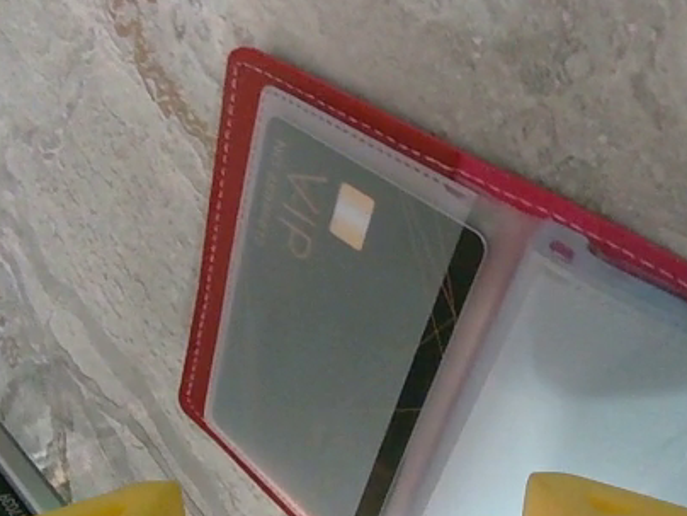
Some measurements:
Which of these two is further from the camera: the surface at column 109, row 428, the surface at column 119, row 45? surface at column 109, row 428
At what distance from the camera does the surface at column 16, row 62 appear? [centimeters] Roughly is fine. 22
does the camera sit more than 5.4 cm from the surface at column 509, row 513 Yes
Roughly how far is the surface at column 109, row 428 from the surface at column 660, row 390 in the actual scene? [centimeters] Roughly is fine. 20
